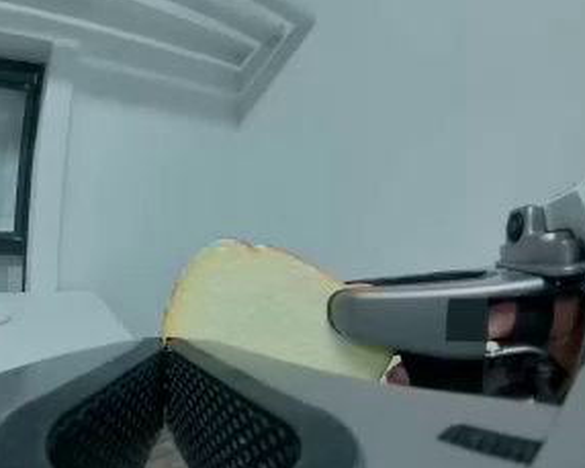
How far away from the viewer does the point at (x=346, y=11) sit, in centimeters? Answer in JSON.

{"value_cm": 115}

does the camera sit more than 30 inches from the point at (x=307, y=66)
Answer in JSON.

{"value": true}

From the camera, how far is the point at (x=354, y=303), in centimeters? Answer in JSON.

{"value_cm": 17}

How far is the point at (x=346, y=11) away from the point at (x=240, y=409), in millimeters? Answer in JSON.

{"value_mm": 1452}

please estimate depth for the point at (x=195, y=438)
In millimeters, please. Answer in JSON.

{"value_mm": 94}

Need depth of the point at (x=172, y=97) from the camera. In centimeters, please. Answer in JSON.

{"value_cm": 127}

